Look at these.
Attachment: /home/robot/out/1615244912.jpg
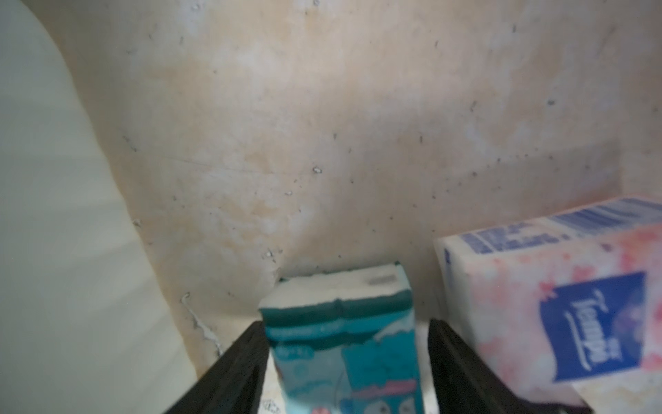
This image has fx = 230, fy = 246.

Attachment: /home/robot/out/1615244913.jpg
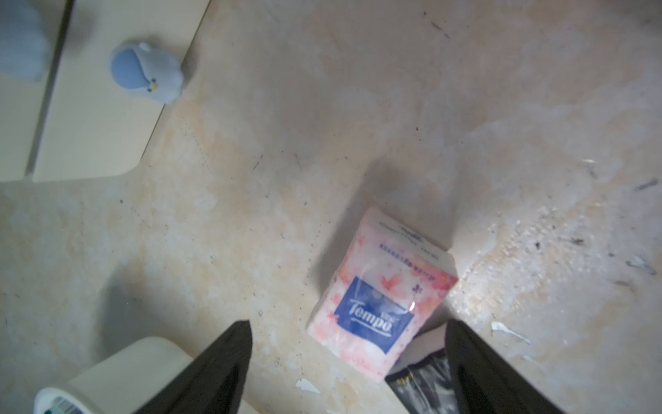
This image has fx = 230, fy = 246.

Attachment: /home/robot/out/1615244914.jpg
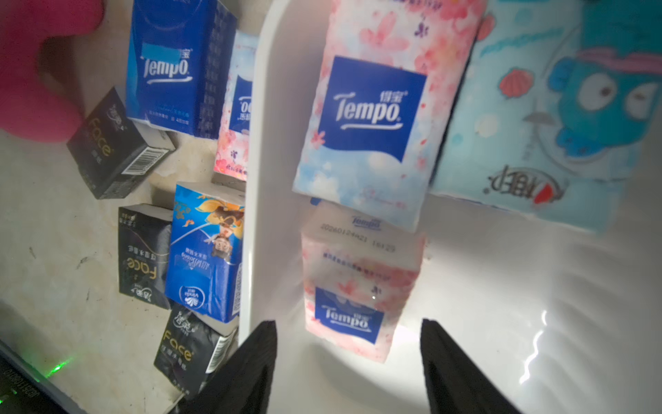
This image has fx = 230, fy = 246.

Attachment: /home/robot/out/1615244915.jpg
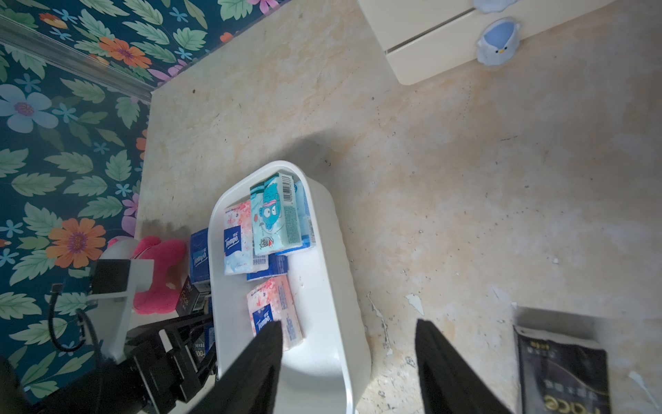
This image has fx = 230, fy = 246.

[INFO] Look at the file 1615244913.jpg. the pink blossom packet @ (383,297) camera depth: 12 cm
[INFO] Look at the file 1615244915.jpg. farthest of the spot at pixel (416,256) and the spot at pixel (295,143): the spot at pixel (295,143)
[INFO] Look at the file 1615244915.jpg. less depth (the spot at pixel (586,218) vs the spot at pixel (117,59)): the spot at pixel (586,218)
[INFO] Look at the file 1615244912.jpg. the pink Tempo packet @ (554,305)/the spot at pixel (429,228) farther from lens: the spot at pixel (429,228)
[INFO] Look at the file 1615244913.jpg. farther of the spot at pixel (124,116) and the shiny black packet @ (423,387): the spot at pixel (124,116)
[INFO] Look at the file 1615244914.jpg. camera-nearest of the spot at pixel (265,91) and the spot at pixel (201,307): the spot at pixel (265,91)
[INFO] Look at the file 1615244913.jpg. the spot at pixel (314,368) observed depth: 17 cm
